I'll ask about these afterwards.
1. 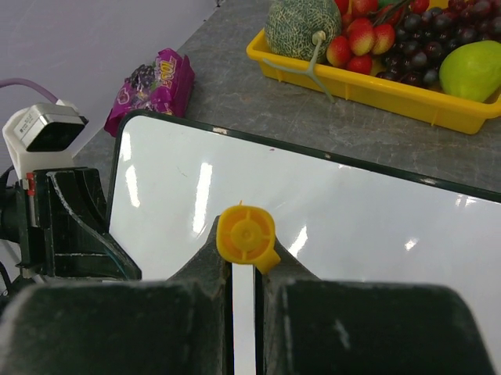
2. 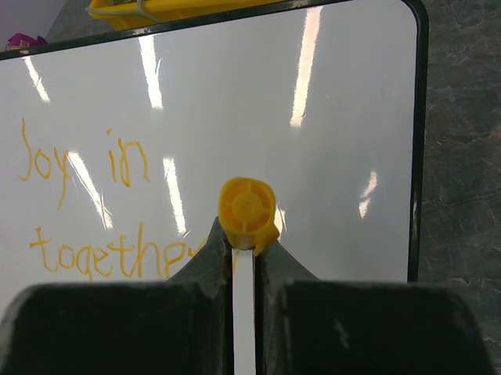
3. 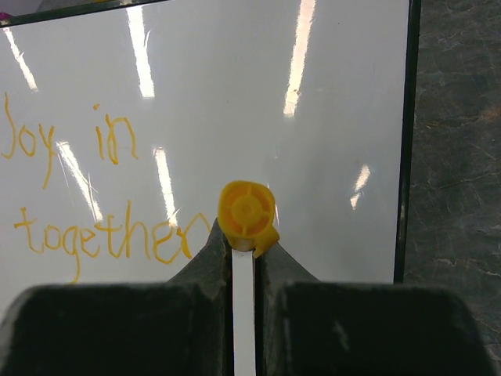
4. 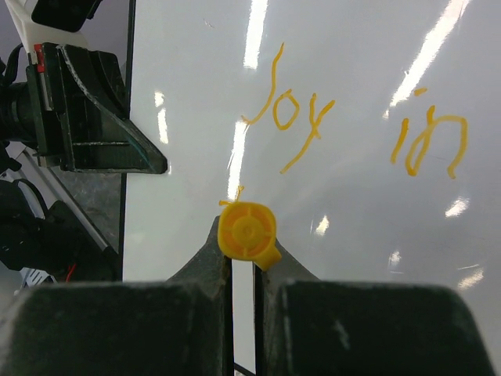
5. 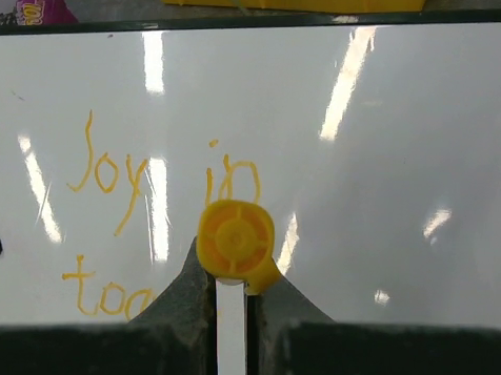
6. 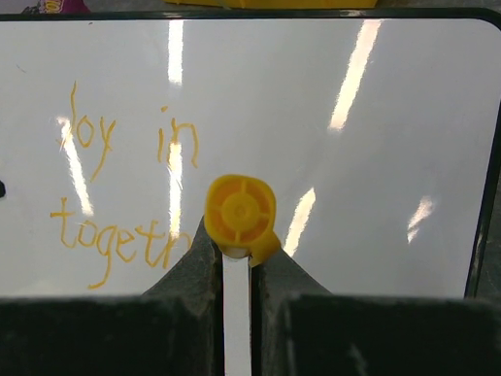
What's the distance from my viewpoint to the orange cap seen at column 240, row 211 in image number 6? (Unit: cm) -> 8.0
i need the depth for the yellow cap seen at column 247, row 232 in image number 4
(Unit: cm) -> 8.1
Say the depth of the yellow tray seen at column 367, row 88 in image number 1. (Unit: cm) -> 41.8
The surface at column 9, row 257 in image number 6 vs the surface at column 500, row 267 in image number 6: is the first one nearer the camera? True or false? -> false
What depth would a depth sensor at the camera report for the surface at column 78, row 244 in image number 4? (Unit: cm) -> 41.6
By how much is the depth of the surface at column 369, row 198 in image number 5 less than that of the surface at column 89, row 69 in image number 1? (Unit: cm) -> 41.8
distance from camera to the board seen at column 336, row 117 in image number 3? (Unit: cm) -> 18.0
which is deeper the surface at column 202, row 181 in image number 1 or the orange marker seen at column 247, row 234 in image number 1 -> surface at column 202, row 181 in image number 1
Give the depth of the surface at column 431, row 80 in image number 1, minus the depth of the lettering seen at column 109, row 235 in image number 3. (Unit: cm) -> 16.2
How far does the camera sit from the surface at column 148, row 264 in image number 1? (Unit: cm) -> 27.3
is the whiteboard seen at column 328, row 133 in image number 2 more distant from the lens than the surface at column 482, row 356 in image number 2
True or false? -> true
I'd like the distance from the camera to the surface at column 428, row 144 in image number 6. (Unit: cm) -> 21.4
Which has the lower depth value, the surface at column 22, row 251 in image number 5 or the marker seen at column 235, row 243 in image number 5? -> marker seen at column 235, row 243 in image number 5
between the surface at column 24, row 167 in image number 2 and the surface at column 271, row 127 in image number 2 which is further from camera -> surface at column 24, row 167 in image number 2
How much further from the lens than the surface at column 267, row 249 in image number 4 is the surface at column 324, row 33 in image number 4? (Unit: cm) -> 9.0
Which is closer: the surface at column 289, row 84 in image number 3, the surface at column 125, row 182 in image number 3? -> surface at column 289, row 84 in image number 3
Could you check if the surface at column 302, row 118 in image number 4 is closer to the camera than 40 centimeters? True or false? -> true
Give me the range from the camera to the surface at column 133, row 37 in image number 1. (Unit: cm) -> 67.4
